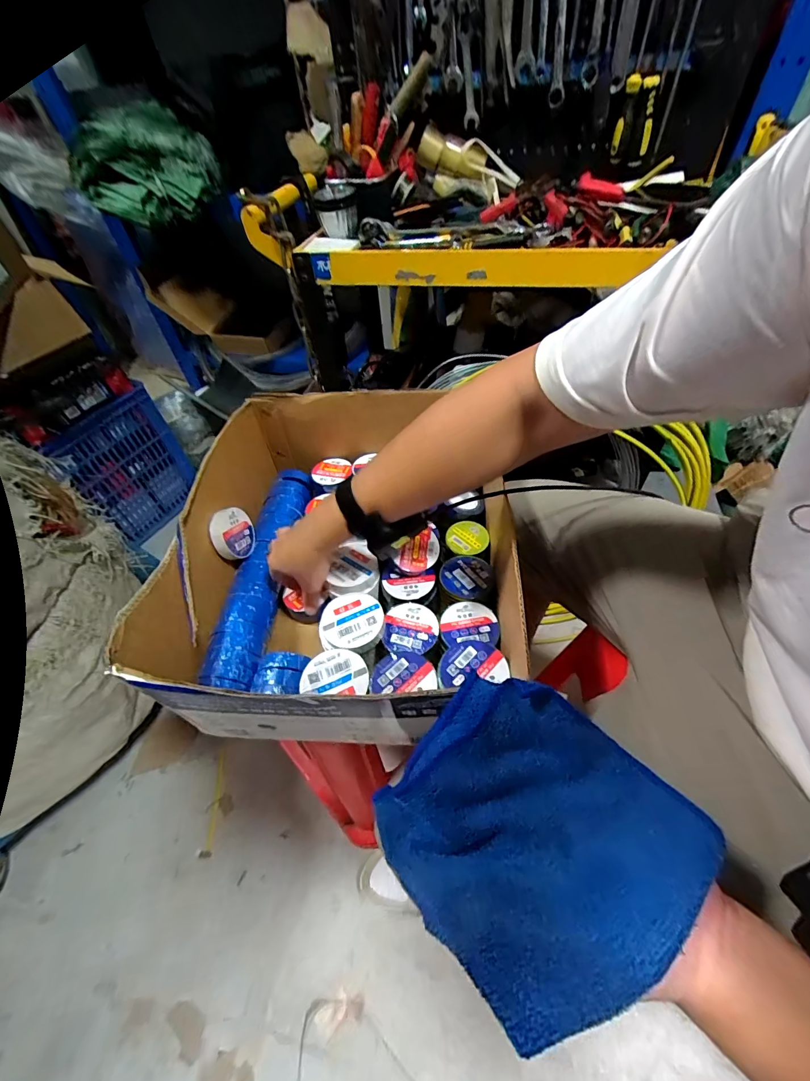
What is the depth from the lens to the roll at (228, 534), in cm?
54.9
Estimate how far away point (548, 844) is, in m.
0.193
